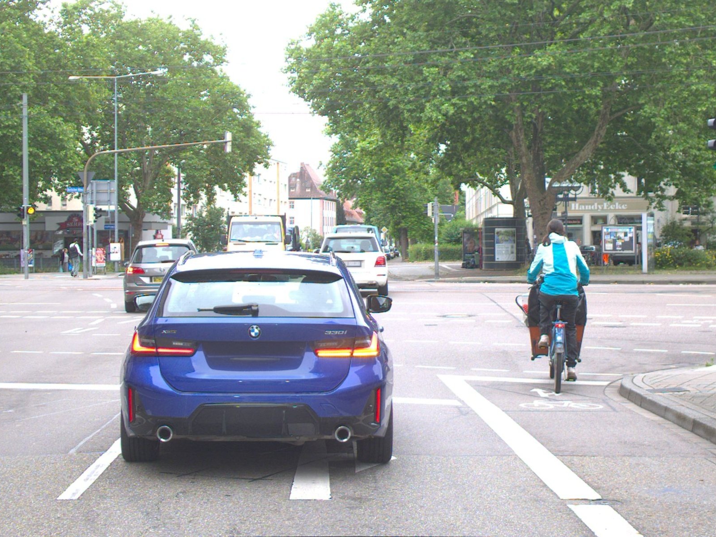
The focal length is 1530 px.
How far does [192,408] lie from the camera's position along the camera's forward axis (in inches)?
364

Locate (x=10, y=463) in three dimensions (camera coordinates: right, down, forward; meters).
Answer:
(-2.42, 1.35, 10.68)

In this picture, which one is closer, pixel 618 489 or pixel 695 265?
pixel 618 489

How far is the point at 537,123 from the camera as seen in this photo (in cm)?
6689

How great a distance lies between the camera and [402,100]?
2649 inches

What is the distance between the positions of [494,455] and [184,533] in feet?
12.2

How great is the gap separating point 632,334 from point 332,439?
16.3 meters

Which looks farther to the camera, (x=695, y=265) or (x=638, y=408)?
(x=695, y=265)

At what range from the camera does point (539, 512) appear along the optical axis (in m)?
8.76

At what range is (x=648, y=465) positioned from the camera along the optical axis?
35.2ft

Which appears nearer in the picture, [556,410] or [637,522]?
[637,522]

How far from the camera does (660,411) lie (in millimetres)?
14139

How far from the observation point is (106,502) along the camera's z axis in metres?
8.86

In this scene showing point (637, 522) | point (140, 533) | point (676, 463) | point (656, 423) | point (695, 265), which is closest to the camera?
point (140, 533)

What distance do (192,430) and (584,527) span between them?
7.94ft

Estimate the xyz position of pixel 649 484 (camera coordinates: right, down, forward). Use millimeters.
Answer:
(1877, 1384, 9888)

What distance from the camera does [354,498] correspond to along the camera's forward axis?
926 centimetres

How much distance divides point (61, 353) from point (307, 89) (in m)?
44.2

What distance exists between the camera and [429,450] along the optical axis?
11.5 meters

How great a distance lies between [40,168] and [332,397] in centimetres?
6957

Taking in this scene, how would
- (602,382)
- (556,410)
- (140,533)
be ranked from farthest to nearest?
(602,382) > (556,410) > (140,533)

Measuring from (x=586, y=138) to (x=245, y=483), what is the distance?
64090 millimetres

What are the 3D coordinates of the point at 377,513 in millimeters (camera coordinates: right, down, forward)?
(107, 1385, 8742)
